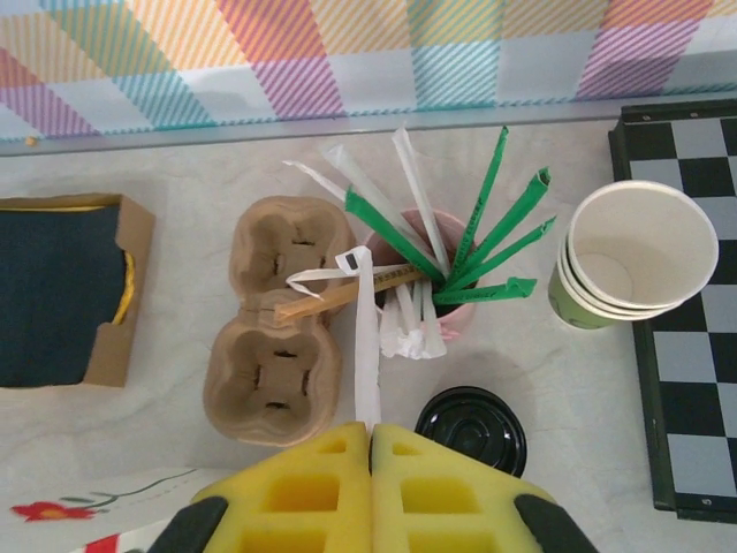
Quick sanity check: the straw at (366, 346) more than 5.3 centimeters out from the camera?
Yes.

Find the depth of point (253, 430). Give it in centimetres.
35.8

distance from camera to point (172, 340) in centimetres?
49.0

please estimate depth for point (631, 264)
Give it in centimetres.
37.6

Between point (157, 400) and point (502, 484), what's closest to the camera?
point (502, 484)

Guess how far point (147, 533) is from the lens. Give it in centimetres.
23.2

